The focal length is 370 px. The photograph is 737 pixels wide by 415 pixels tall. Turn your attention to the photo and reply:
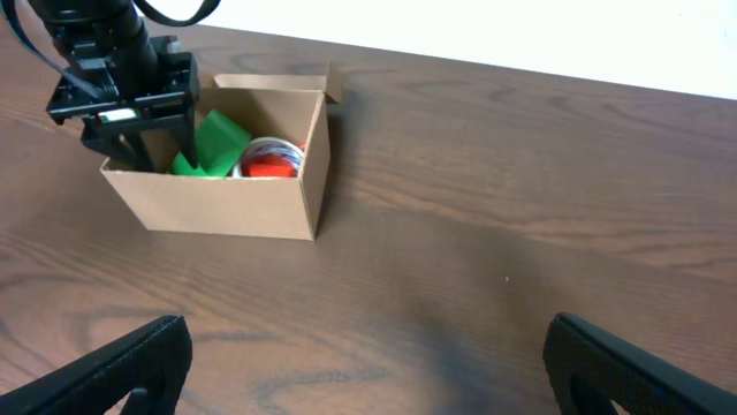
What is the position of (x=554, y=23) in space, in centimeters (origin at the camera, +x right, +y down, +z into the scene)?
(29.0, -27.9, 56.7)

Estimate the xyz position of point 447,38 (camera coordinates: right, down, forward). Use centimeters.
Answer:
(13.9, -28.3, 63.0)

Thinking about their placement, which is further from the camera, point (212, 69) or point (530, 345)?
point (212, 69)

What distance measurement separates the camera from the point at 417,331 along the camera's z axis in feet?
1.133

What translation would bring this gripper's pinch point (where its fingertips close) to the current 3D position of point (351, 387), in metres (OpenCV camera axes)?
(-0.011, 0.119, 0.220)

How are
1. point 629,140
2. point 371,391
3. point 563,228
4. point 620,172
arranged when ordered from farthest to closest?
point 629,140, point 620,172, point 563,228, point 371,391

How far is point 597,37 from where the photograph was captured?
562mm

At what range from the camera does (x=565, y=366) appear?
82mm

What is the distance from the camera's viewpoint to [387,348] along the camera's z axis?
0.336m

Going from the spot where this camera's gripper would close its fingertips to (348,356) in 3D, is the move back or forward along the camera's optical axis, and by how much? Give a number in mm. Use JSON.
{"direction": "forward", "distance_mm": 236}

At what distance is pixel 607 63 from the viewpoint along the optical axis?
583 millimetres

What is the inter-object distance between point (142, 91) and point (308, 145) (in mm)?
141

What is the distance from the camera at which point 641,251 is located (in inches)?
15.61

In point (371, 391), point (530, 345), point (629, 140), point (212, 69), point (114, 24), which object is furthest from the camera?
point (212, 69)

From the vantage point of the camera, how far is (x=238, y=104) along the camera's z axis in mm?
436

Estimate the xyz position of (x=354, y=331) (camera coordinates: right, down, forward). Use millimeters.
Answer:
(-10, 116, 346)

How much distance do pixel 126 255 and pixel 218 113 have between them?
0.597ft

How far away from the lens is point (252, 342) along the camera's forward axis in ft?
1.114

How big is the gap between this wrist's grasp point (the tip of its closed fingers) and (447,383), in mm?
260

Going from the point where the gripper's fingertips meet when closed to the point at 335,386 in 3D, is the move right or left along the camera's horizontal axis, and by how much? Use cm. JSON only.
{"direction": "left", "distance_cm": 2.5}

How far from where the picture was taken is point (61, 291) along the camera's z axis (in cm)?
37.3

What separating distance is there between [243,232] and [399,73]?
0.377 metres

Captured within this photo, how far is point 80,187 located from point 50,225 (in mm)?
58

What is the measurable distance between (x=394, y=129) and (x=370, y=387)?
0.337 metres

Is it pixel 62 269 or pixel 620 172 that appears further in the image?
pixel 620 172

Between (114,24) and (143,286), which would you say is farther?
(143,286)

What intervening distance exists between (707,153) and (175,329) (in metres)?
0.647
